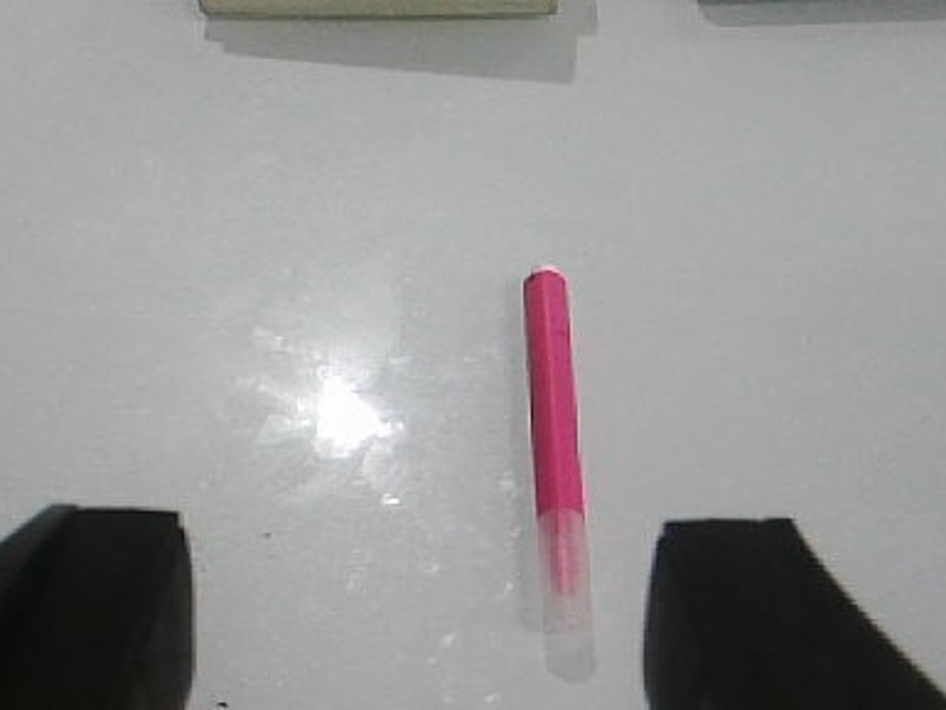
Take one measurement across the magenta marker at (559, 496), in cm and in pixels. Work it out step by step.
Physical size ≈ 12.6 cm
Opposite edges: (545, 268), (568, 633)
Size in the image = √((568 − 545)² + (633 − 268)²) = 366 px
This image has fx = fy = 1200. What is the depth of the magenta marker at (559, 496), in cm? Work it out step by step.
Depth = focal length × physical size ÷ size in the image = 1200 × 12.6 ÷ 366 = 41.3 cm
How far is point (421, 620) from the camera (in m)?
0.373
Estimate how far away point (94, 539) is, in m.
0.105
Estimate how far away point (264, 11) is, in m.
0.518
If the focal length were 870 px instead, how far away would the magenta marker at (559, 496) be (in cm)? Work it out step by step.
Depth = focal length × physical size ÷ size in the image = 870 × 12.6 ÷ 366 = 30.0 cm
